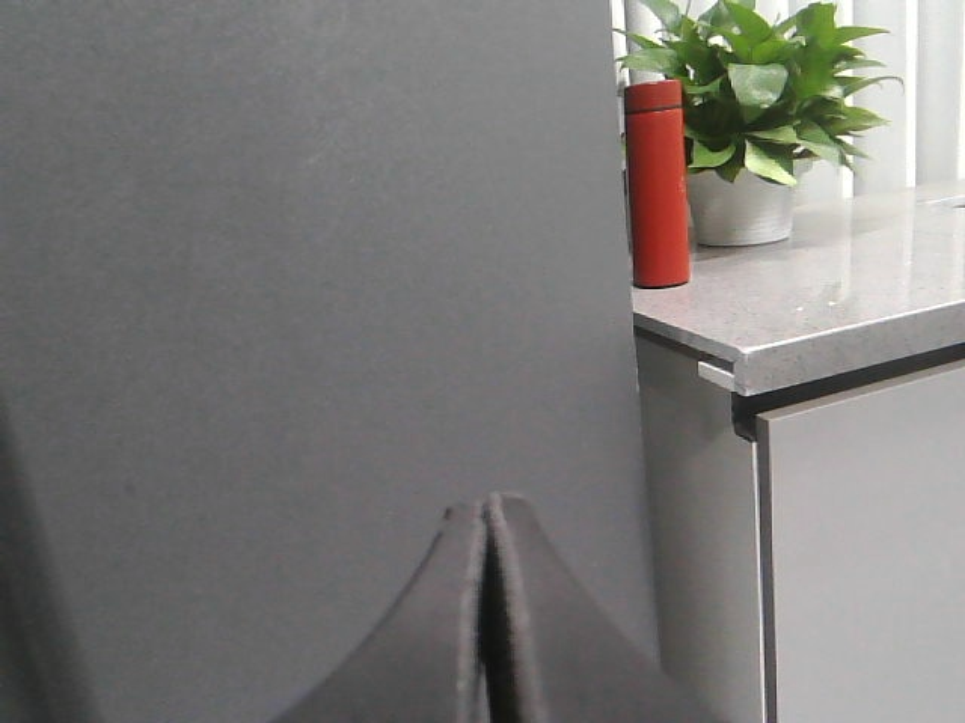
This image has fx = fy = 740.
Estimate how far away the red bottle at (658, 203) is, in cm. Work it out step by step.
Real size ≈ 25.2 cm
Edges: (651, 82), (663, 285)
Size in the image = √((663 - 651)² + (285 - 82)²) = 203 px
Depth = focal length · real size / size in the image = 740 · 25.2 / 203 = 91.9 cm
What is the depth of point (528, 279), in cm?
57.4
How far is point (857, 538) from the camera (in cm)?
77.2
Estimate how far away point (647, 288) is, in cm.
98.3
